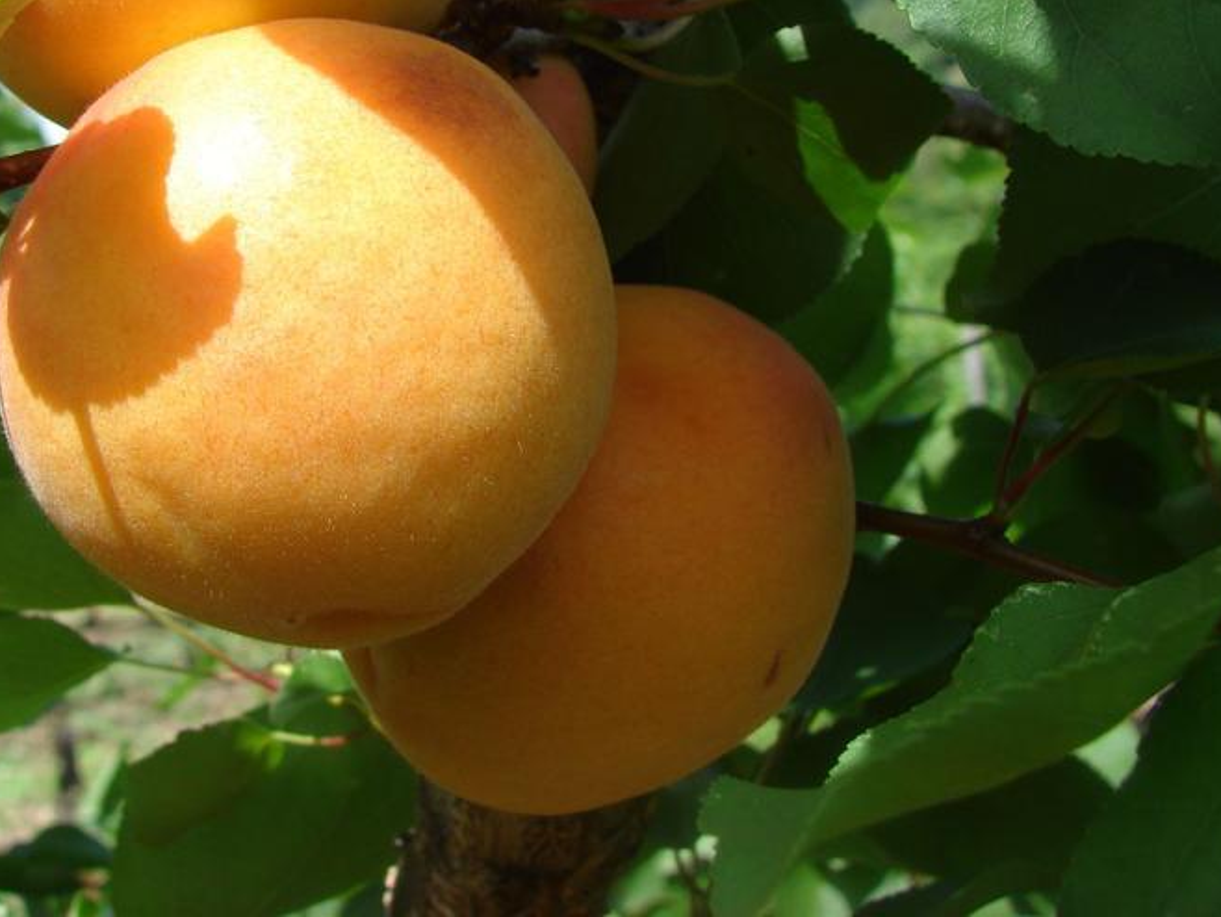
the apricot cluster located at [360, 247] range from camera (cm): 20
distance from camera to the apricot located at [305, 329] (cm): 20
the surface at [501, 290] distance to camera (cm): 20
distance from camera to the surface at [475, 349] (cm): 20
